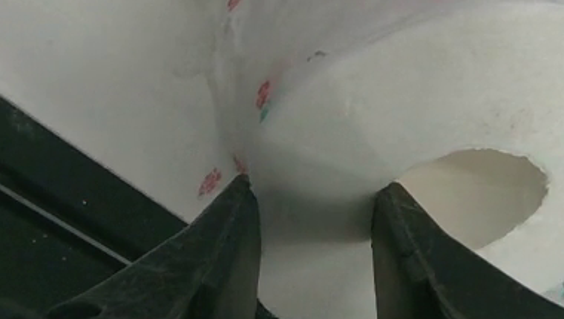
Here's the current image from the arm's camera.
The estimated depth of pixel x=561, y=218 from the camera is 148 mm.
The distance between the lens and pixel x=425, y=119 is 117 mm.
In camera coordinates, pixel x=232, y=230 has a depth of 106 mm.
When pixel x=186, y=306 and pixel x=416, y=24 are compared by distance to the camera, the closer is pixel x=186, y=306.
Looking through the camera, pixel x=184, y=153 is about 290 mm away.
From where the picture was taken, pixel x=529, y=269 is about 161 mm away.
